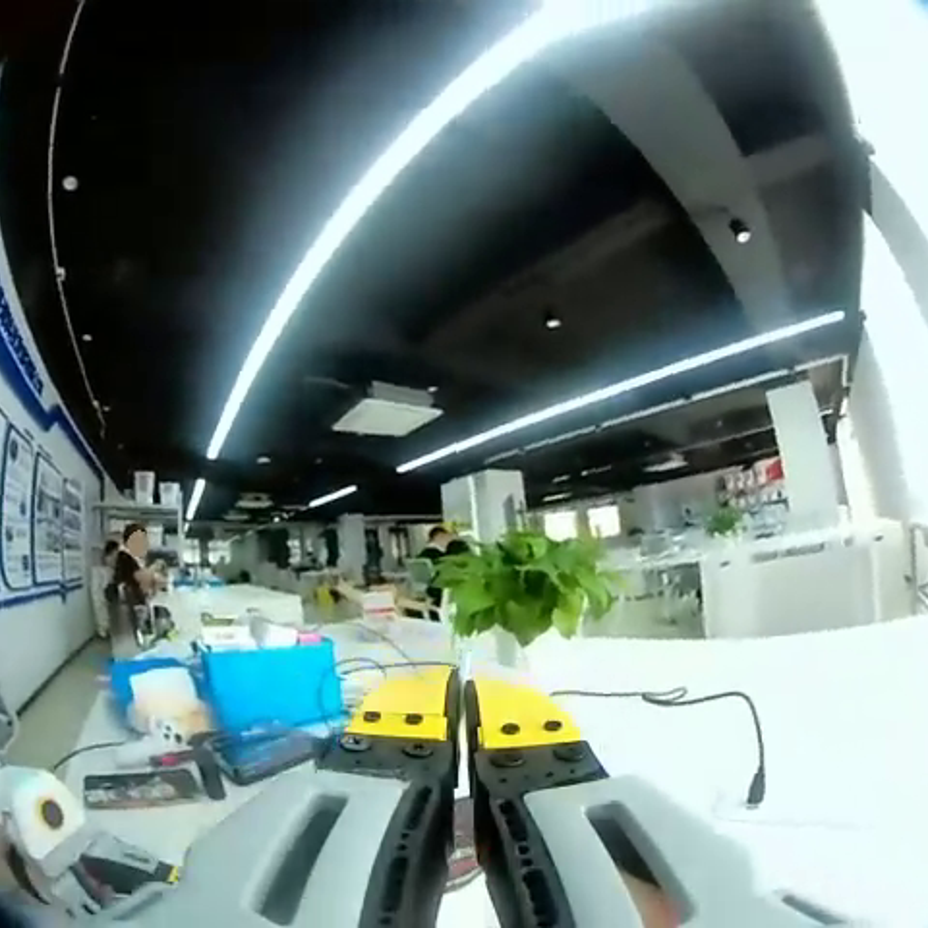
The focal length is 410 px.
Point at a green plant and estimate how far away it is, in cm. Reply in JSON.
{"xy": [526, 584], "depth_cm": 72.2}
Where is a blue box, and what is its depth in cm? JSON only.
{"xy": [269, 685], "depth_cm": 51.2}
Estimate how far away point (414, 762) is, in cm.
6.1
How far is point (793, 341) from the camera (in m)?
3.171
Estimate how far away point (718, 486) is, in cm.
492.1
